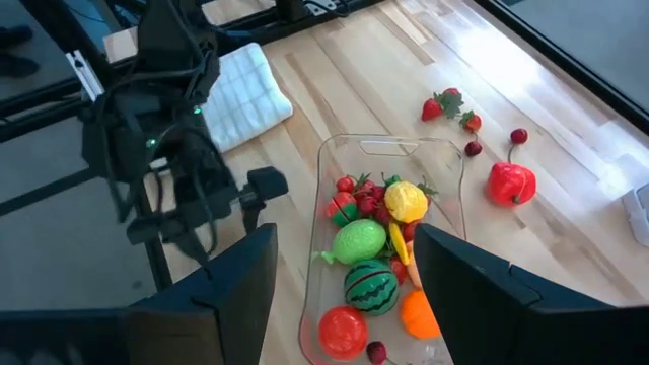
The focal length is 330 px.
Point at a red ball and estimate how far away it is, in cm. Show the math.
Pixel: (343, 327)
Edge pixels: (319, 333), (367, 333)
Span in pixels = 367 − 319 = 48 px
Actual span ≈ 5.2 cm
Distance from the camera = focal length × actual span ÷ span in pixels = 330 × 5.2 ÷ 48 = 35.8 cm
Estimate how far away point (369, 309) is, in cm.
35.3
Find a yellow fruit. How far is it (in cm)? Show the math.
Pixel: (407, 202)
Edge pixels: (399, 182), (412, 220)
Span in pixels = √((412 − 399)² + (220 − 182)²) = 40 px
Actual span ≈ 4.8 cm
Distance from the camera = focal length × actual span ÷ span in pixels = 330 × 4.8 ÷ 40 = 39.6 cm
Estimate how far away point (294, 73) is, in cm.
60.5
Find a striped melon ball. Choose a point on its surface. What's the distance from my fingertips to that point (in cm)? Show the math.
Where the fingertips would meet: pixel (355, 236), depth ≈ 10.9 cm
Striped melon ball: pixel (370, 279), depth ≈ 35.6 cm
Forward = object depth − fingertip depth = 35.6 − 10.9 = 24.7 cm
Right of the fingertips ≈ 4.0 cm
Down from the fingertips ≈ 8.8 cm
Distance = √(forward² + right² + down²) = √(24.7² + 4.0² + 8.8²) = 26.5 cm
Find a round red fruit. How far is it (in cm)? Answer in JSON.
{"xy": [519, 136], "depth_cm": 49.8}
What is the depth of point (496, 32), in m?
0.641
